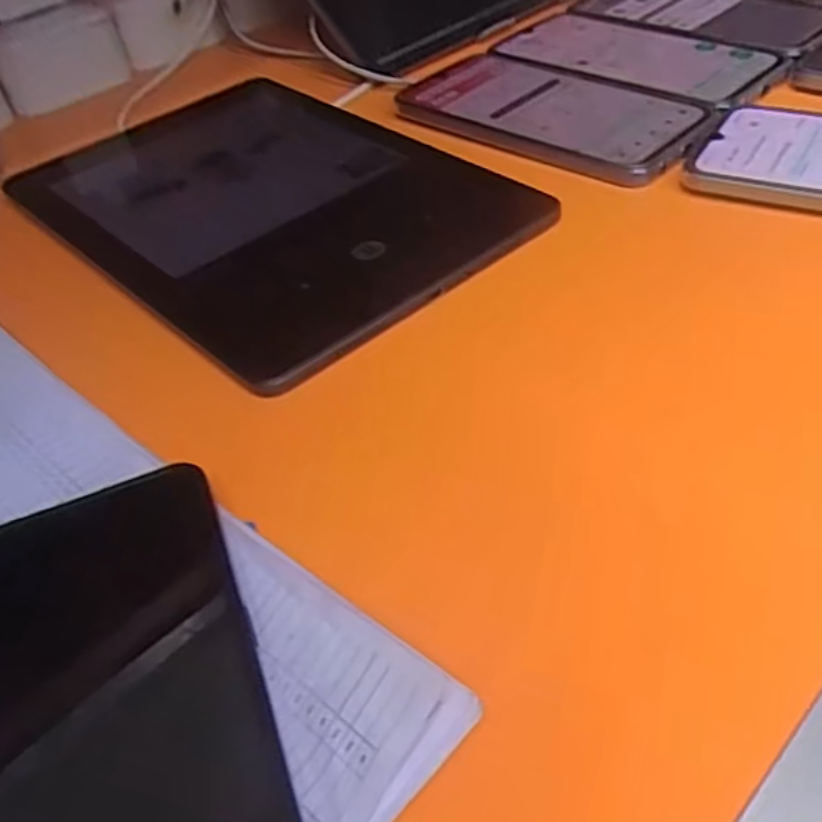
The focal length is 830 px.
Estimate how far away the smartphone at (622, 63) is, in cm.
48.9
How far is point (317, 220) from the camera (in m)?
0.389
